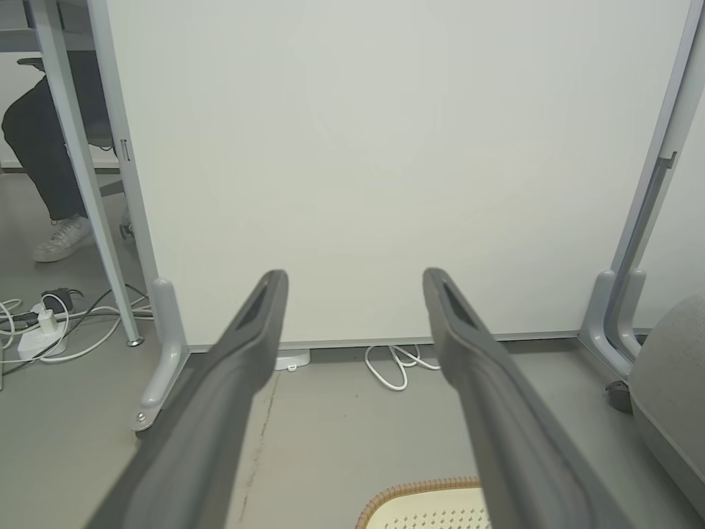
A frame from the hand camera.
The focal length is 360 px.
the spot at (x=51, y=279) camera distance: 51in
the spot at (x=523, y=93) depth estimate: 24in
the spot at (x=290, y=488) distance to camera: 23in
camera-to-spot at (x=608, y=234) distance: 29in
